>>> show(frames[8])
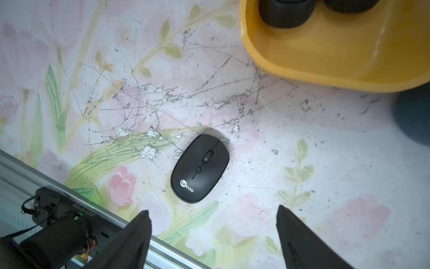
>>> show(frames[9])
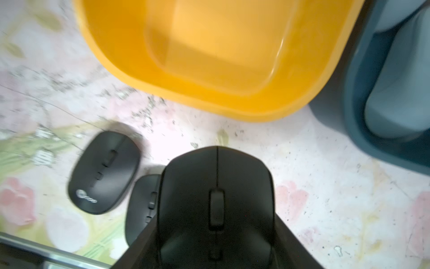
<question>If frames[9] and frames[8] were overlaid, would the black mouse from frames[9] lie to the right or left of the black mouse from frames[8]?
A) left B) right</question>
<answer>A)</answer>
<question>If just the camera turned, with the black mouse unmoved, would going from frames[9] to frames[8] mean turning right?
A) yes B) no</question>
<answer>B)</answer>
